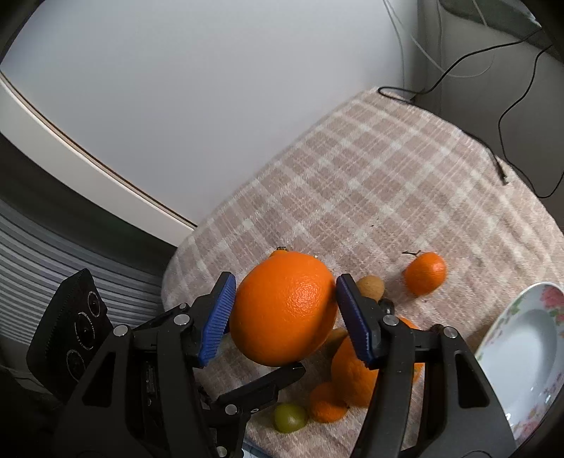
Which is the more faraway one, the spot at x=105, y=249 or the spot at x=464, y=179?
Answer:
spot at x=105, y=249
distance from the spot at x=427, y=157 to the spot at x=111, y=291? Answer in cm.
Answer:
62.0
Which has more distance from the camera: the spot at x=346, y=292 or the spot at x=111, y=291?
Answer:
spot at x=111, y=291
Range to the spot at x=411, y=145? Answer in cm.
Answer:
21.8
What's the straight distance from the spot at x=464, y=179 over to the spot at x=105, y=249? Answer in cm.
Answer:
56.1
